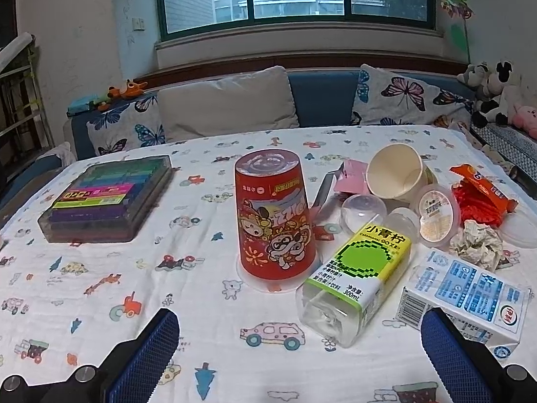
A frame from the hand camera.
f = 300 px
Question: Which of the upturned red cartoon cup @ (277, 220) and the small yoghurt cup @ (437, 211) is at the greater distance from the camera? Reply in plain English.
Answer: That's the small yoghurt cup.

Question: Out of the bottle @ (358, 279) and the patterned cloth @ (53, 284), which is closer in? Reply in plain English.
Answer: The nearer one is the bottle.

Question: how long is the upturned red cartoon cup @ (277, 220) actually, not in the image
Reply in plain English.
Answer: It measures roughly 5.3 inches.

Question: What's the as-the-crow-flies distance from the patterned cloth @ (53, 284) to the bottle @ (358, 279)? Reply in plain English.
Answer: Somewhere around 14.5 inches.

